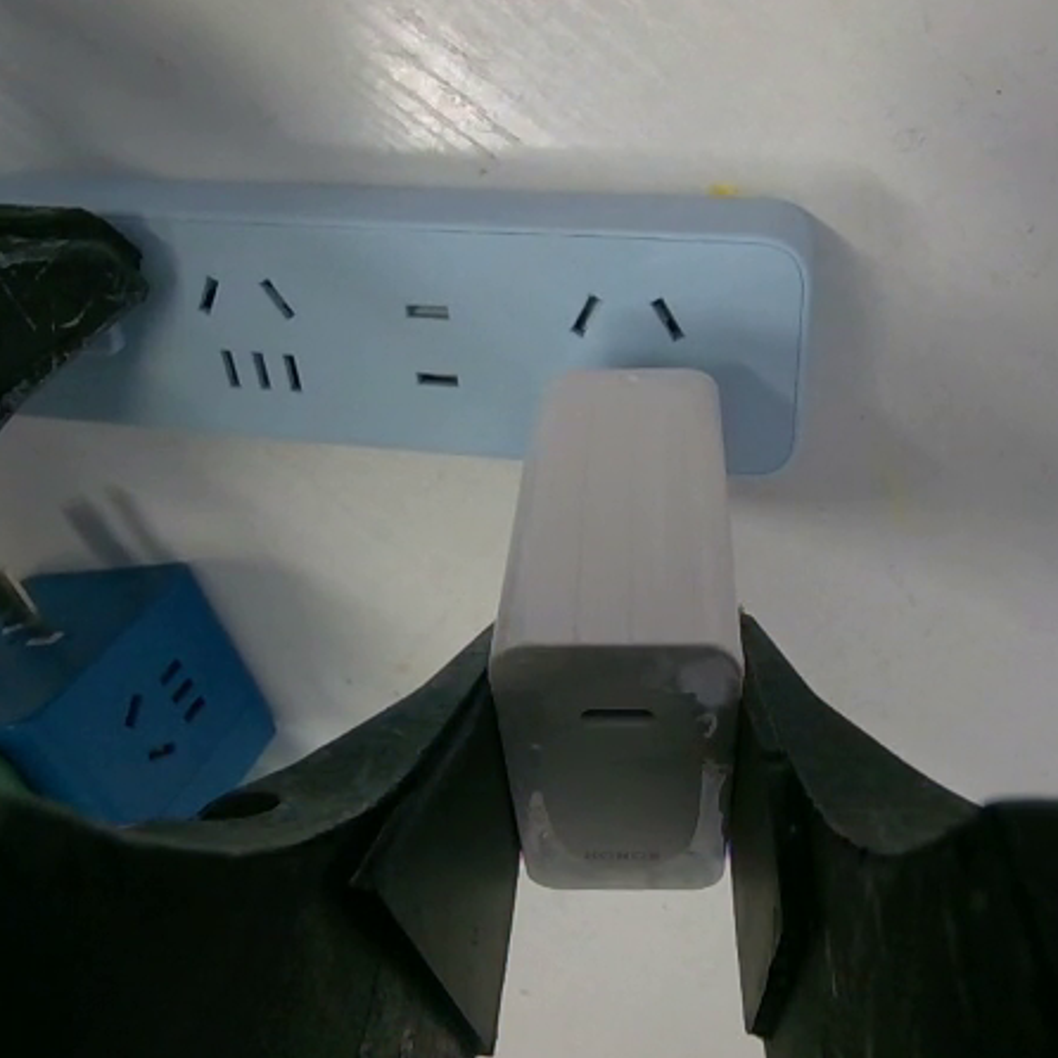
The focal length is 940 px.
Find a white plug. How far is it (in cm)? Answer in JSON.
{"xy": [620, 646], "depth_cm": 10.1}
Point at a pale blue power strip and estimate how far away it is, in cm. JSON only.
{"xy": [314, 314], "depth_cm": 16.2}
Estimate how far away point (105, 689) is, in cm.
21.4
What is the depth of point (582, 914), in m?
0.294
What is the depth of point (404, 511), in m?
0.218
